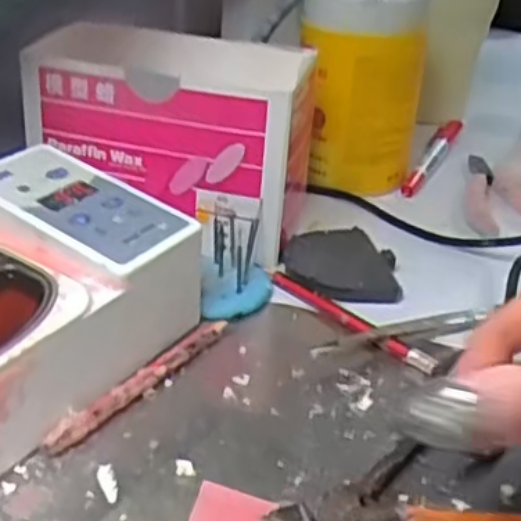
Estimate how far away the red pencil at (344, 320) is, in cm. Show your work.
Edges: (271, 277), (435, 369)
Physical span across the view ≈ 9.6 cm
Span in the image = sqrt((435 - 271)^2 + (369 - 277)^2) = 188 px
Focal length ≈ 800 px
Depth = focal length * physical span / span in the image = 800 * 9.6 / 188 = 40.9 cm
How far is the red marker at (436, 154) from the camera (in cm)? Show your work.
Edges: (456, 120), (405, 197)
Physical span across the view ≈ 6.9 cm
Span in the image = sqrt((456 - 405)^2 + (197 - 120)^2) = 92 px
Depth = focal length * physical span / span in the image = 800 * 6.9 / 92 = 60.0 cm
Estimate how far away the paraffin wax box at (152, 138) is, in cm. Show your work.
Edges: (24, 140), (311, 140)
Physical span across the view ≈ 17.2 cm
Span in the image = 311 - 24 = 287 px
Depth = focal length * physical span / span in the image = 800 * 17.2 / 287 = 47.9 cm
